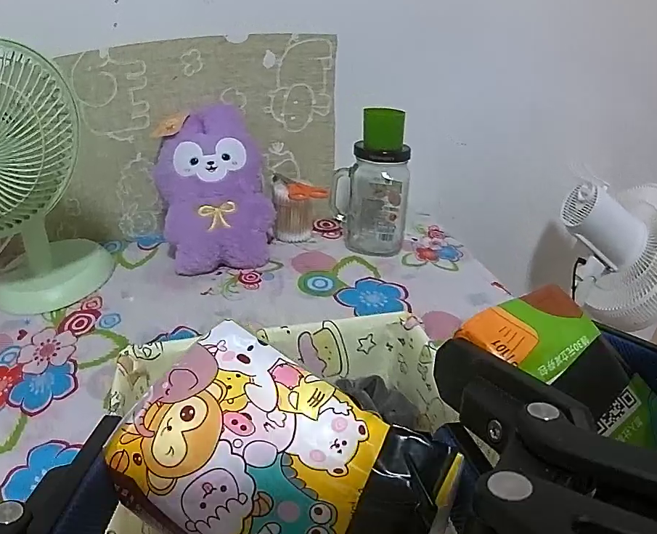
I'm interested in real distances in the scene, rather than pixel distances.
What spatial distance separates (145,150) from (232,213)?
7.22 inches

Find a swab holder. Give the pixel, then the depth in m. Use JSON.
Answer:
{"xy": [292, 216], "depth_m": 0.596}

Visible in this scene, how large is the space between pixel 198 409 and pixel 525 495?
0.07 meters

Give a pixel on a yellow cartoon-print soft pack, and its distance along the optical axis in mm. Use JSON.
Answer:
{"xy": [267, 463], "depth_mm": 87}

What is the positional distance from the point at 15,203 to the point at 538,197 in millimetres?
840

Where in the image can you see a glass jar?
[377,201]

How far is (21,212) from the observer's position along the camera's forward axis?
0.38 meters

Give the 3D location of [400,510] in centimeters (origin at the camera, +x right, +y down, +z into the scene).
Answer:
(1.6, 4.9, 8.2)

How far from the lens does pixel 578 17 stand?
0.64 metres

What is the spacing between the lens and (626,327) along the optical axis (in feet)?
2.20

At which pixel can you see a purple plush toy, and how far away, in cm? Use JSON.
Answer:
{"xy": [214, 191], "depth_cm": 51.3}

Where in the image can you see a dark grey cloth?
[377, 398]

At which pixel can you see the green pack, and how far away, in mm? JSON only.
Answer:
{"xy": [565, 354], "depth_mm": 114}

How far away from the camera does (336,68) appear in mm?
598

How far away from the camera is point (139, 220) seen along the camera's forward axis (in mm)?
617

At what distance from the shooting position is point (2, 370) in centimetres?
35.3

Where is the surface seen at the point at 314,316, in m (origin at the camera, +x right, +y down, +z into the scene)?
(-0.014, 0.051, 0.461)

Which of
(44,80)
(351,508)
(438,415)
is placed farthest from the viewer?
(44,80)

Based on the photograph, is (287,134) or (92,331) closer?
(92,331)

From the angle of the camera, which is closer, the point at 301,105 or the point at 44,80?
the point at 44,80

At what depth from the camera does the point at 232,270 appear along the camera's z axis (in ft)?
1.76

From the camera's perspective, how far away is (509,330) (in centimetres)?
11.8

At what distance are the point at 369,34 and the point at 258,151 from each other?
0.24 m
